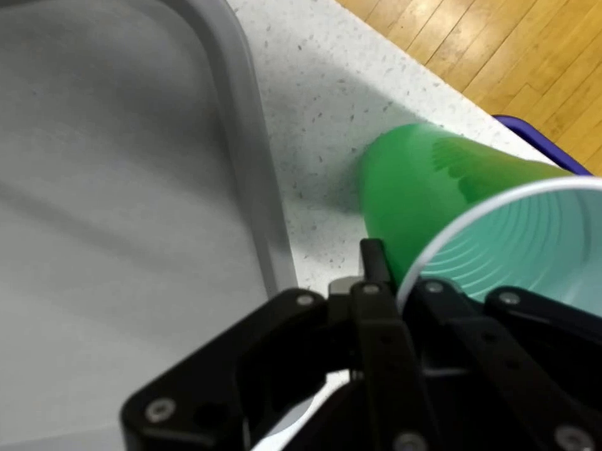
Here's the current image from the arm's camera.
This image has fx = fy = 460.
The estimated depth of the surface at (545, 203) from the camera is 0.186 meters.
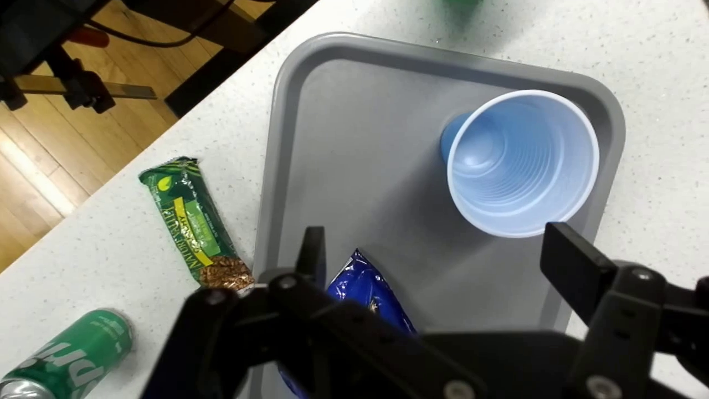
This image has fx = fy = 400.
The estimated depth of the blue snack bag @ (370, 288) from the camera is 0.371 meters.
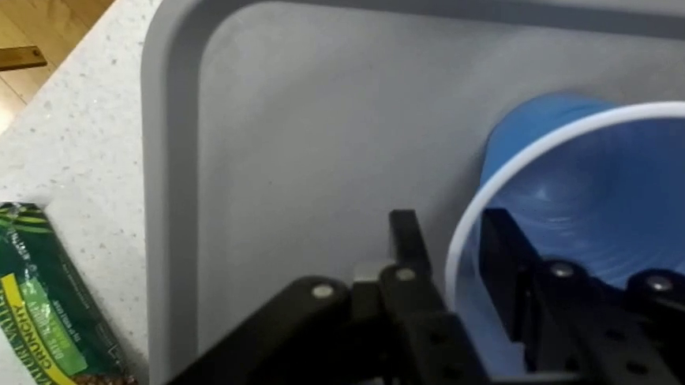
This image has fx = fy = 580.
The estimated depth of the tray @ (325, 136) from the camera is 0.258 meters.
